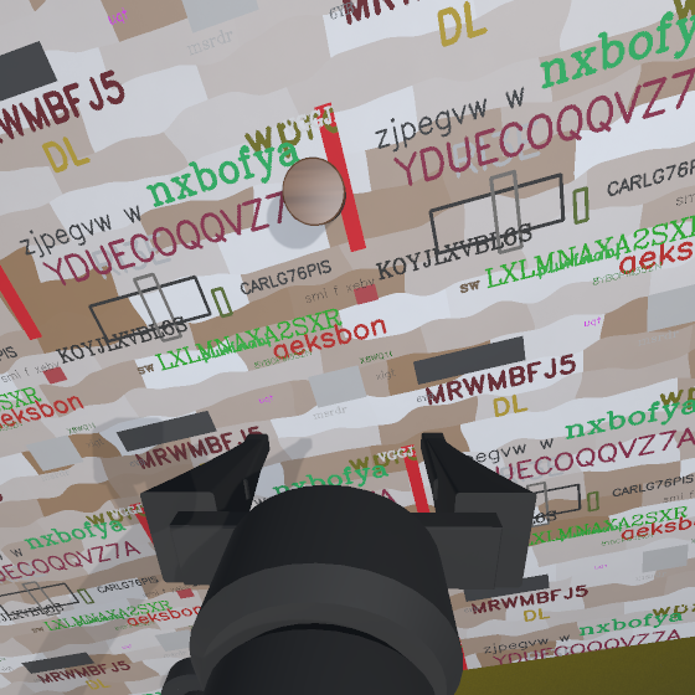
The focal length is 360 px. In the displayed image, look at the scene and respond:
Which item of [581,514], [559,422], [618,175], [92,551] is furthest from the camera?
[92,551]

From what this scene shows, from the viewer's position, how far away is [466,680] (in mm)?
1901

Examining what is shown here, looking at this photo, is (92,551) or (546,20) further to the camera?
(92,551)

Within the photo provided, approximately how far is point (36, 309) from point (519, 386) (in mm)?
370

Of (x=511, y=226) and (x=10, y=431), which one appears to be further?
(x=10, y=431)

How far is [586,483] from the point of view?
311mm

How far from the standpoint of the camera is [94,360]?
278 millimetres

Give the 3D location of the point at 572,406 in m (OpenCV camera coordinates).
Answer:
(0.180, 0.047, 0.285)

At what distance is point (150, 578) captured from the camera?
359 mm

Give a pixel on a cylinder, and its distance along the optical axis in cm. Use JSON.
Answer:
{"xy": [314, 191], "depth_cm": 20.7}

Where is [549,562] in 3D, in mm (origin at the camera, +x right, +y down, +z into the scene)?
(194, 208, 344)

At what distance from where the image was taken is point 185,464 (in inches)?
12.22

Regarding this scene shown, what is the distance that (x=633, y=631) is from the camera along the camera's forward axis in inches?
14.79

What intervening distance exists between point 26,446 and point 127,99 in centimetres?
28.8

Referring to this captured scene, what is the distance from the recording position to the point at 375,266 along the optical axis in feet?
0.819

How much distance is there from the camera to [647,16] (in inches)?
7.88

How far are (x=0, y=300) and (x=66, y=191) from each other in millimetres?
101

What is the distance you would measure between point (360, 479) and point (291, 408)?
0.091 metres
